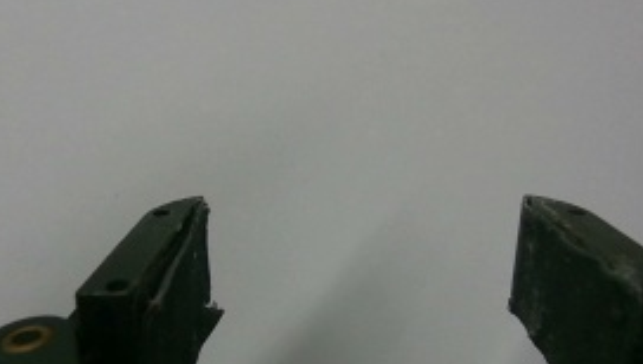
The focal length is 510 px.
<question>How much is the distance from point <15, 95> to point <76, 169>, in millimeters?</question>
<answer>About 43 millimeters</answer>
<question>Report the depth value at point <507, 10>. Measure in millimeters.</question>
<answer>About 259 millimeters</answer>
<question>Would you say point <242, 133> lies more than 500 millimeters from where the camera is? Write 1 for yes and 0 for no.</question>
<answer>0</answer>
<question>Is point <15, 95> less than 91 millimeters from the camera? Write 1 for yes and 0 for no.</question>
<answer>0</answer>
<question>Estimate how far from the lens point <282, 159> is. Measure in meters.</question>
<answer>About 0.208 meters</answer>
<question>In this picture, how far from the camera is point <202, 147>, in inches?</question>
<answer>About 8.1 inches</answer>
